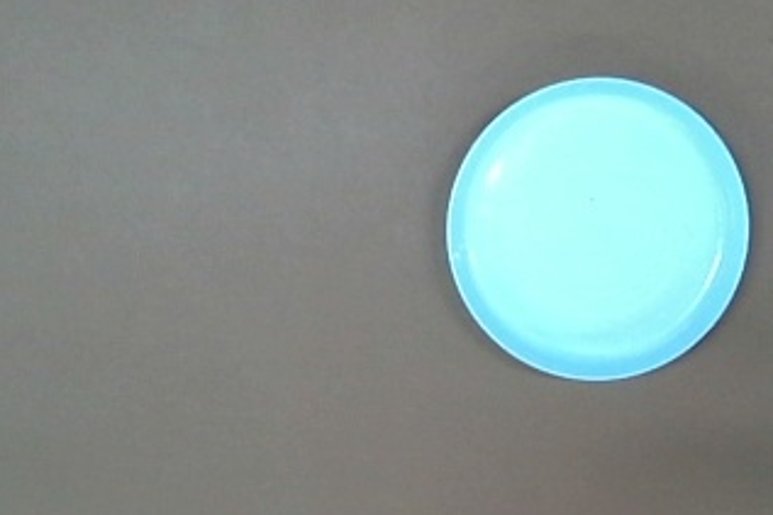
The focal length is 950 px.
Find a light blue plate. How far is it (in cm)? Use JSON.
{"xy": [601, 208], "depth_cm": 59.5}
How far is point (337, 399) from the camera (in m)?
0.63
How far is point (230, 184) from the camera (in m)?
0.61
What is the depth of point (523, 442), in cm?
62.4
